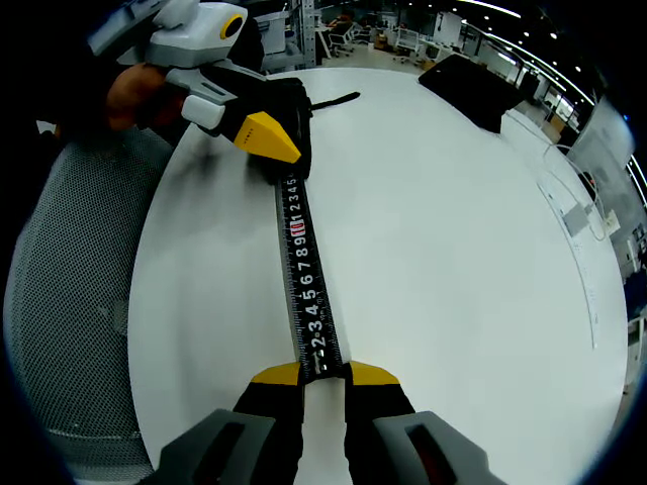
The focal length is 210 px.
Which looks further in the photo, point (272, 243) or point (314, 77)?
point (314, 77)

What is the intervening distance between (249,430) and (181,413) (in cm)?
12.7

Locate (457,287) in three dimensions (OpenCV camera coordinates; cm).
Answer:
(10.3, 2.4, 14.4)

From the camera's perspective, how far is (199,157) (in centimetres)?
22.1

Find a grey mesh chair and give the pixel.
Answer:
(71, 293)

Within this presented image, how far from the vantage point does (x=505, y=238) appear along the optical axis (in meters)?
0.161

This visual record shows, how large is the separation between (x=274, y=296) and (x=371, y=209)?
10.4cm

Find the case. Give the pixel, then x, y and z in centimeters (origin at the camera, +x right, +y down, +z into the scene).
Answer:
(294, 115), at (-2.6, -11.7, 14.8)

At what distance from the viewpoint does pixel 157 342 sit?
0.416 ft

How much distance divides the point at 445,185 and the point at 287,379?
21.6cm

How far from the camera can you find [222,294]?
0.478 ft

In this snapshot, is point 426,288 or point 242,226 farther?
point 242,226

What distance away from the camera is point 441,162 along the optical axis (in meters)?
0.203

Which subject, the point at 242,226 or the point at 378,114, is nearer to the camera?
the point at 242,226

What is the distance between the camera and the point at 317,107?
0.835ft

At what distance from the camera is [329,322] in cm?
11.5

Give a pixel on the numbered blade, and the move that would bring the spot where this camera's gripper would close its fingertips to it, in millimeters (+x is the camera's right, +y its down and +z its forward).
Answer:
(304, 274), offset (-17, -51, 0)

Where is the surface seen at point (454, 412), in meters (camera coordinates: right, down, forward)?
(0.094, 0.114, 0.104)

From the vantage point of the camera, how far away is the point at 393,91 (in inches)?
11.34

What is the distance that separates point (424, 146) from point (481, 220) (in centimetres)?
11.4
